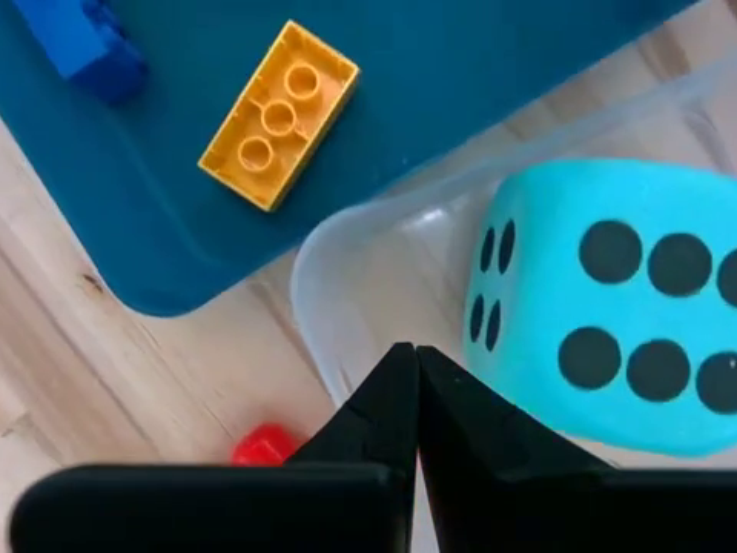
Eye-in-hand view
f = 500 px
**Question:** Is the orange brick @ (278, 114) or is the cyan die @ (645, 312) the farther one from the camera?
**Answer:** The orange brick.

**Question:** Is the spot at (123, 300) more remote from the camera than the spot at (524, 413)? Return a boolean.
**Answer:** True

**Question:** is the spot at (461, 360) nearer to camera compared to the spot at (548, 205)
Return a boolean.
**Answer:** False

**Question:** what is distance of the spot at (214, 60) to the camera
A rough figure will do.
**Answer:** About 0.21m.

